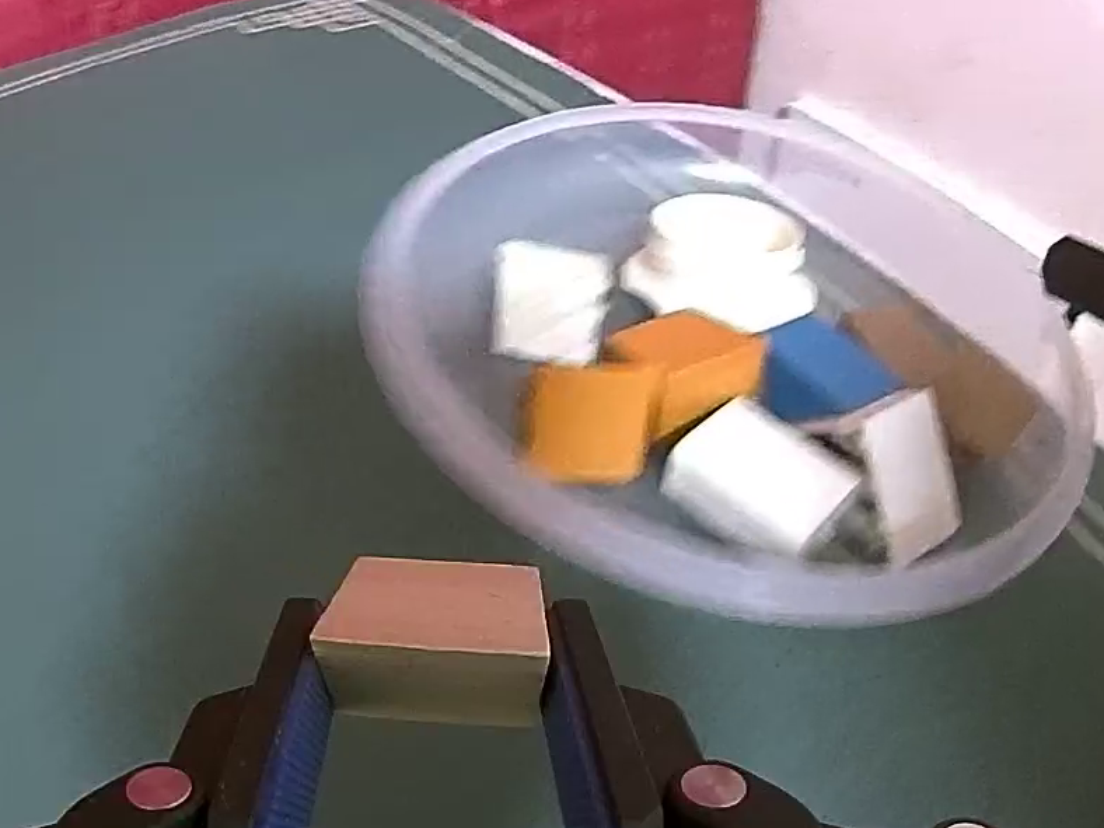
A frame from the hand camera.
Which would be the incorrect pick if the instruction was 'take the one on the left in this view', the tan wooden block located at (419, 642) or the blue block located at (824, 370)? Format: JSON
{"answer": "the blue block"}

Which half, bottom or top, does the blue block located at (824, 370) occupy after the frame is given a three-quarter turn anticlockwise? Format: JSON
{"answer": "bottom"}

If a level laser beam moves downward across the image from its top, which of the blue block located at (824, 370) or the tan wooden block located at (419, 642) does it cross first? Format: JSON
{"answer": "the blue block"}

